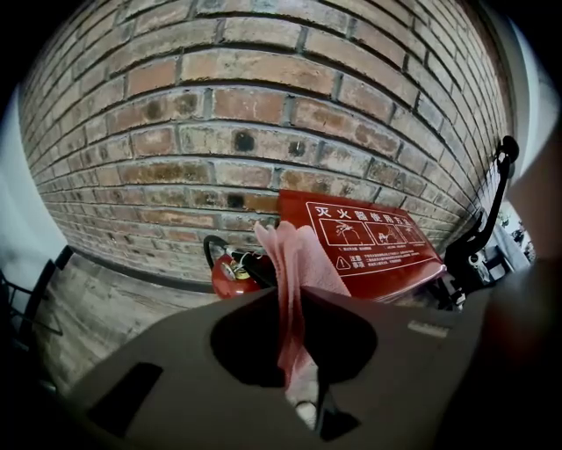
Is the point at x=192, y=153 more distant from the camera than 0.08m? yes
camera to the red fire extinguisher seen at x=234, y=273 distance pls Somewhere near 0.198m.
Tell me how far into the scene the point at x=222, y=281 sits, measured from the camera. 0.213m or so.
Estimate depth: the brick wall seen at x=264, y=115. Its depth is about 0.168m.
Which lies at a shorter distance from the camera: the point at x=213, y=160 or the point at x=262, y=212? The point at x=213, y=160 is closest.
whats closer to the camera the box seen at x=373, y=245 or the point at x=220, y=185 The box seen at x=373, y=245 sits closer.
